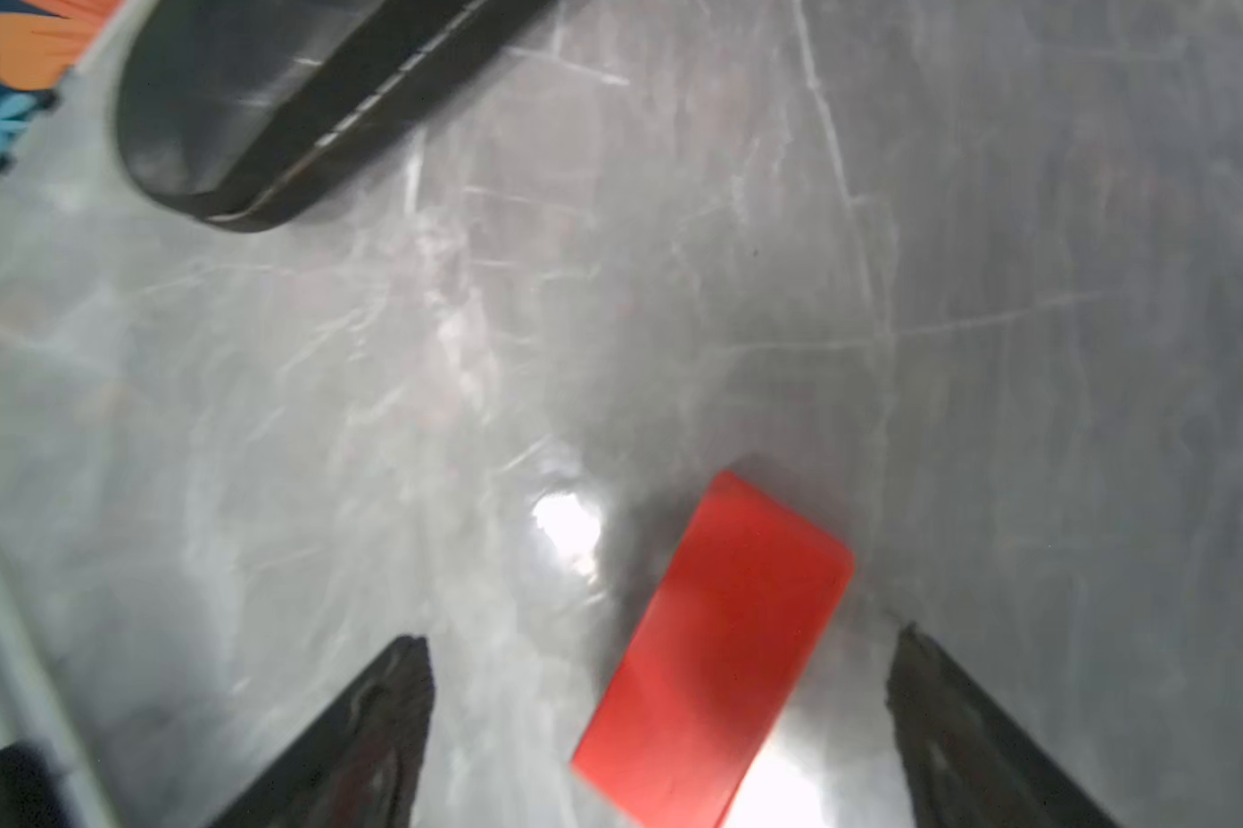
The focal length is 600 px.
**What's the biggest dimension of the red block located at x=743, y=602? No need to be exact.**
Approx. 2 in.

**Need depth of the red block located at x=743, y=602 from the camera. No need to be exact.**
Approx. 4 in.

